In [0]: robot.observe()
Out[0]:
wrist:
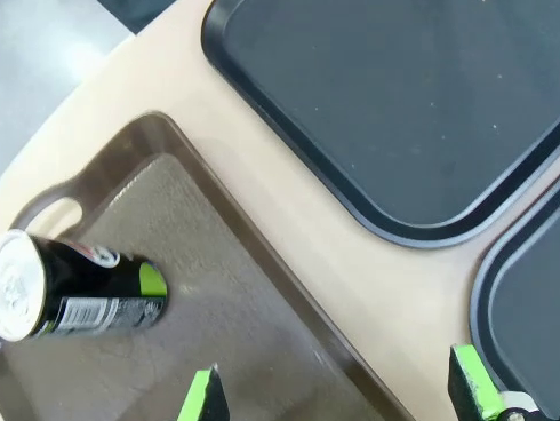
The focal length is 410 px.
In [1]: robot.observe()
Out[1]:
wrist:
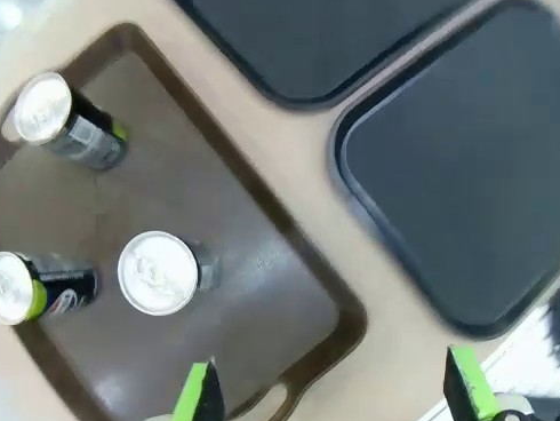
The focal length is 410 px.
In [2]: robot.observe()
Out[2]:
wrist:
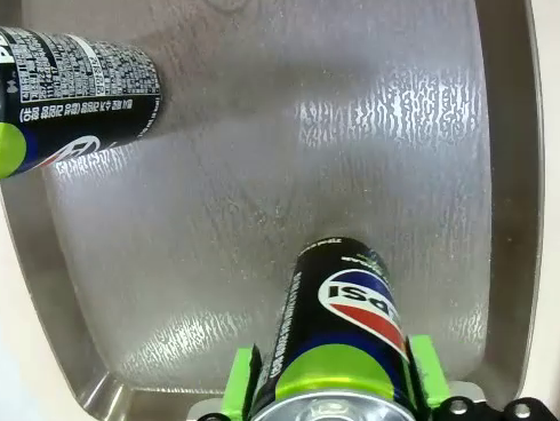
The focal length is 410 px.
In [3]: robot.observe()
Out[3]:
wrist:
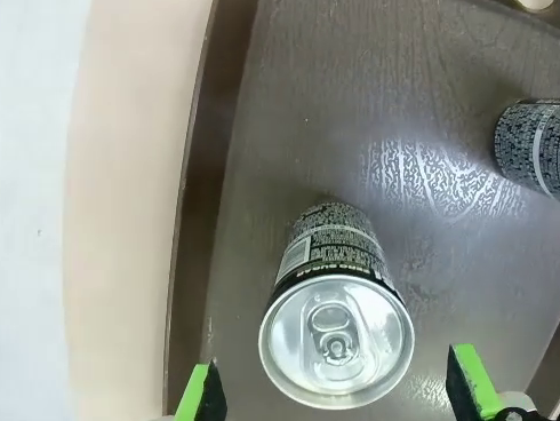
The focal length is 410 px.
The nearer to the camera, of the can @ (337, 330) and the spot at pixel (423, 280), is the can @ (337, 330).
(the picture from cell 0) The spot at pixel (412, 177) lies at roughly ten inches from the camera.
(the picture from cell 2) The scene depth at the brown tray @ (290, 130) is eight inches.
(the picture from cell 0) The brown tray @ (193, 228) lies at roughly eleven inches from the camera.
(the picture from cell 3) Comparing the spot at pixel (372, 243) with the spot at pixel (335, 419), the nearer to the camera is the spot at pixel (372, 243).
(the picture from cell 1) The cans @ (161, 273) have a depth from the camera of ten inches.
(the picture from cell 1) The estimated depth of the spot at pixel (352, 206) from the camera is fifteen inches.
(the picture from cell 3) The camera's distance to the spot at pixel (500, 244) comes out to nine inches.
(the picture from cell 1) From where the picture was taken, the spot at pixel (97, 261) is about fourteen inches away.
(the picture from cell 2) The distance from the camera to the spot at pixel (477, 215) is eight inches.
